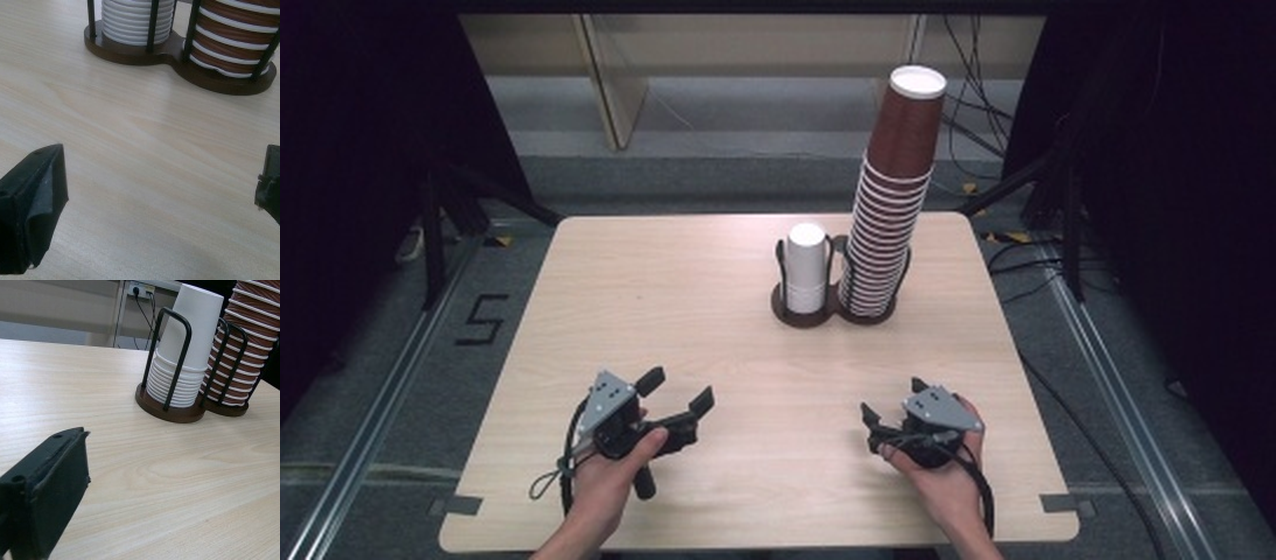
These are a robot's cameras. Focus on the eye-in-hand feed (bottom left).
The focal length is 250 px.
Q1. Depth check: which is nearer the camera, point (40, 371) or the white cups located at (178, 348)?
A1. the white cups located at (178, 348)

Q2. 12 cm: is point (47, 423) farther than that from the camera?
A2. yes

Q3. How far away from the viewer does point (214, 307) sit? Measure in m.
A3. around 0.291 m

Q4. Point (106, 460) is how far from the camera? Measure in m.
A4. around 0.253 m

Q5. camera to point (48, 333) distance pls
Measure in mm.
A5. around 1882 mm

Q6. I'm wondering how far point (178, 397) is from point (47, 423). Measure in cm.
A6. around 16.5 cm

